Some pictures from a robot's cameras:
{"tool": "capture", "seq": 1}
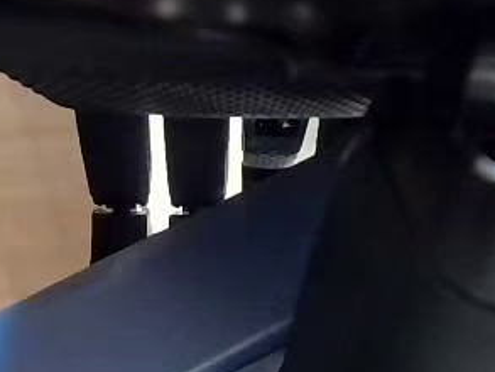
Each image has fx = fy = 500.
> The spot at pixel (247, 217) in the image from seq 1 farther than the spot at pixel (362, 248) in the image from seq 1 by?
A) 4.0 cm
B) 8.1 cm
A) 4.0 cm
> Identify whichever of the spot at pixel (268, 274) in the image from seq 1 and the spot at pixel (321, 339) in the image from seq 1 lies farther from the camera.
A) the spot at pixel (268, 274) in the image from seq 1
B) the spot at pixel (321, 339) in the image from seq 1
A) the spot at pixel (268, 274) in the image from seq 1
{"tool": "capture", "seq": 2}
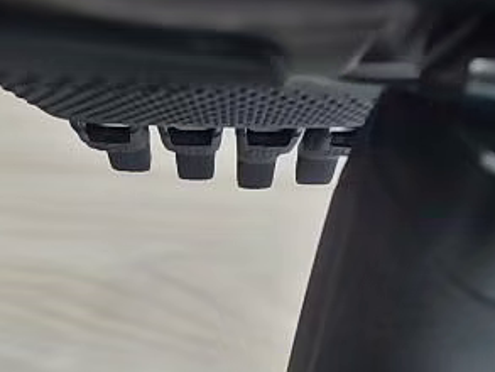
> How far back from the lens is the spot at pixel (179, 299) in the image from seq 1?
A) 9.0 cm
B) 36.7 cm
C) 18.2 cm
A) 9.0 cm
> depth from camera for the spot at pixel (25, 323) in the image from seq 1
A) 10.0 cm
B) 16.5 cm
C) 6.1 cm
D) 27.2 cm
A) 10.0 cm
